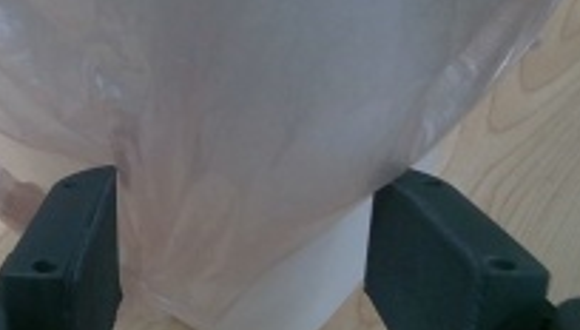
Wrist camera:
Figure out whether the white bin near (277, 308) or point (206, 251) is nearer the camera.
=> Point (206, 251) is closest.
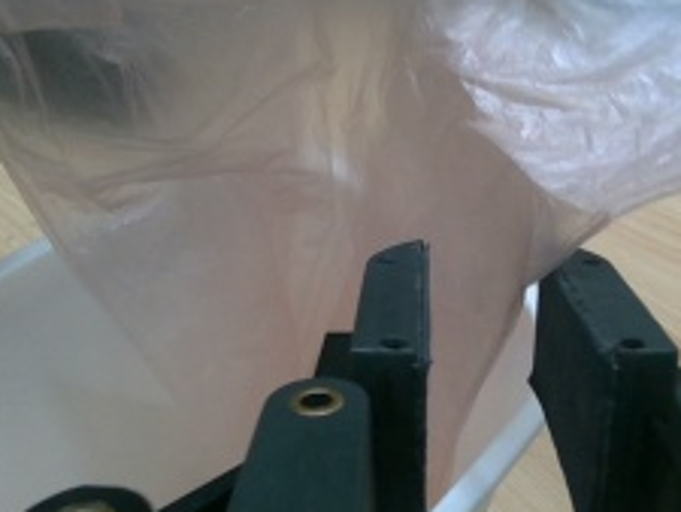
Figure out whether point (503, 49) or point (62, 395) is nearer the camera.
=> Point (503, 49) is closest.
